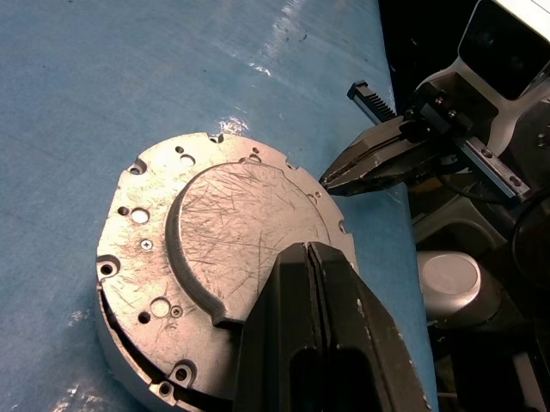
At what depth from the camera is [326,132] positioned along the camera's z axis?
251 millimetres

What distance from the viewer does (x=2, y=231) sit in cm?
12.3

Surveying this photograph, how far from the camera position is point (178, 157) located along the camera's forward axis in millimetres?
109

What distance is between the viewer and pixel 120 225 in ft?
0.29

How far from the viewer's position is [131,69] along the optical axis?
196mm

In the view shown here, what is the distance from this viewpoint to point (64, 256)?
5.01 inches

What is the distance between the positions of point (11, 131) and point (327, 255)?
146 mm

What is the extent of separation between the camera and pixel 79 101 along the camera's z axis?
0.549 feet

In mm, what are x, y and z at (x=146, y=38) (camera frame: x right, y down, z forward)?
(-84, -110, 217)

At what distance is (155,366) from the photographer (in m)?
0.08

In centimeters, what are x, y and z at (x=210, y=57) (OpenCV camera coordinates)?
(-4.5, -10.6, 23.6)

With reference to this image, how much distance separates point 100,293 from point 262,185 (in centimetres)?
5.8

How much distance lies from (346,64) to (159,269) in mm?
308

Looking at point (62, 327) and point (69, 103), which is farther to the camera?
point (69, 103)

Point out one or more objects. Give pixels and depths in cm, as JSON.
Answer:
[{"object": "lid", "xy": [232, 257], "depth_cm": 9.3}]

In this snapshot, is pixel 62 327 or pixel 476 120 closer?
pixel 62 327

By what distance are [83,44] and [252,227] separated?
0.549ft
